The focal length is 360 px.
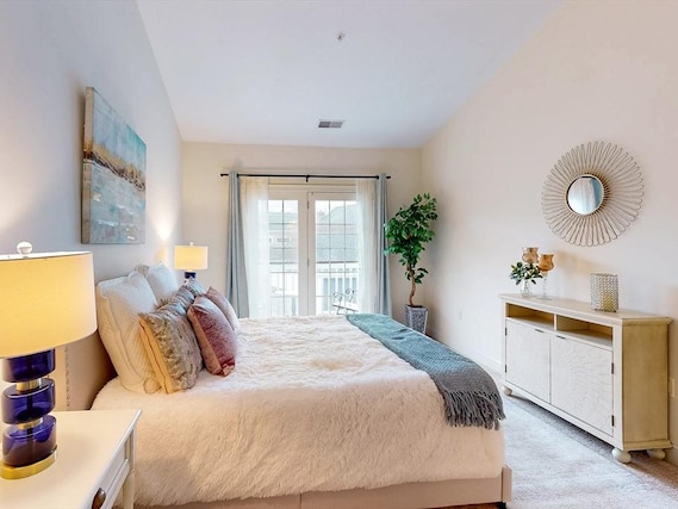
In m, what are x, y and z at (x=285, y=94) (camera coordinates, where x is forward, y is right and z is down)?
(3.69, -0.56, -1.66)

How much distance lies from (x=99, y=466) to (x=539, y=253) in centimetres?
332

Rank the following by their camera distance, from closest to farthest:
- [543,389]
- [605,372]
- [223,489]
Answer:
[223,489] < [605,372] < [543,389]

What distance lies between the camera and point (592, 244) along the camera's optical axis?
107 inches

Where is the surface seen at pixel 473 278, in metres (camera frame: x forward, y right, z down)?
(4.07, 1.49, 0.26)

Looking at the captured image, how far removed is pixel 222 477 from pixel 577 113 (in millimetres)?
3333

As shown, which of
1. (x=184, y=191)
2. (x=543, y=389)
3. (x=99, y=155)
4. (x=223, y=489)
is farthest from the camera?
(x=184, y=191)

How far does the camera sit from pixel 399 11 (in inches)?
111

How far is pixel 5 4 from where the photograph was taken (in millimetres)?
1163

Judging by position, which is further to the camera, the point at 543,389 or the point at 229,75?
the point at 229,75

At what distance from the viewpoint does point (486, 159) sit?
3839mm

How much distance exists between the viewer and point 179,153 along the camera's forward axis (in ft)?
14.0

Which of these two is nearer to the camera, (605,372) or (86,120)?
(86,120)

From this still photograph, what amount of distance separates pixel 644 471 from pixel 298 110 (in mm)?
4030

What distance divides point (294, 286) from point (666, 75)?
3930mm

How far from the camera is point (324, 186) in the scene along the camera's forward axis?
484 cm

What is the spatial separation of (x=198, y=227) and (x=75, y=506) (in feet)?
13.2

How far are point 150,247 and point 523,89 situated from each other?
3581 millimetres

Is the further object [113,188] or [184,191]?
[184,191]

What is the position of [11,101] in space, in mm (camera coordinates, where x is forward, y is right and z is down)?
(1204, -1153, -536)

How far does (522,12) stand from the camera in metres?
2.96

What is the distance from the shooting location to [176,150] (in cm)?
412

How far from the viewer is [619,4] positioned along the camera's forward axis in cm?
250
